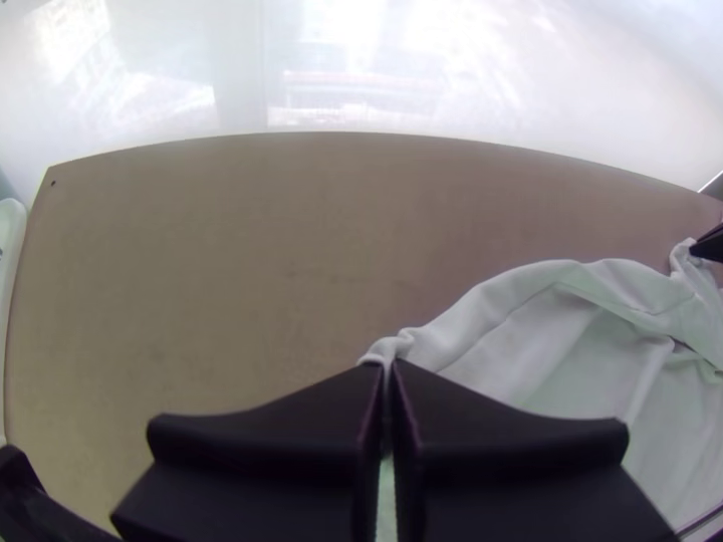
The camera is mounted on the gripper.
| nearer the camera, point (601, 132) or point (276, 294) | point (276, 294) |
| nearer the camera, point (112, 418) or point (389, 76) | point (112, 418) |
| nearer the camera, point (625, 120) or point (579, 192) | point (579, 192) |
